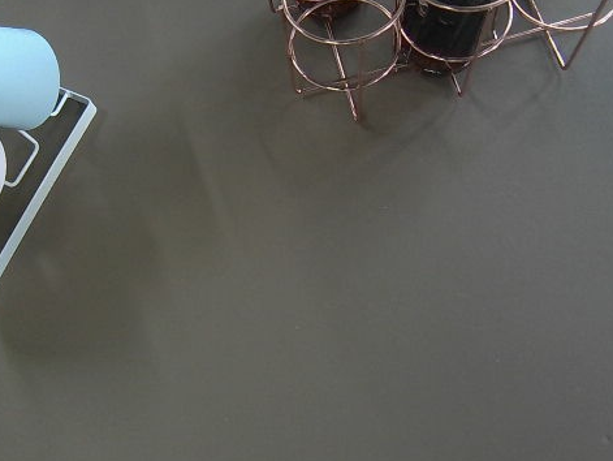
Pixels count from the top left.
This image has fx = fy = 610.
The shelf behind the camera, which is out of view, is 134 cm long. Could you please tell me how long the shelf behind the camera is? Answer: It is 134 cm long.
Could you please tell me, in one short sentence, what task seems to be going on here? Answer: No task is clearly under way, though it may involve the racks at the edges of the view.
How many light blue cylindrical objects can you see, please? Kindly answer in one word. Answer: One
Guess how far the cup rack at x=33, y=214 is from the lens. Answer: 51.2cm
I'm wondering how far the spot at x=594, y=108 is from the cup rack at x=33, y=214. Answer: 47.9cm
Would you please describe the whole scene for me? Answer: A plain, dark grey-brown surface fills most of the view. A copper-coloured wire rack with round rings stands at the top, holding at least one dark item. At the left edge, a white rack is partly visible with a rounded, pale object on it.
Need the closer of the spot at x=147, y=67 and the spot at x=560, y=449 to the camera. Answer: the spot at x=560, y=449
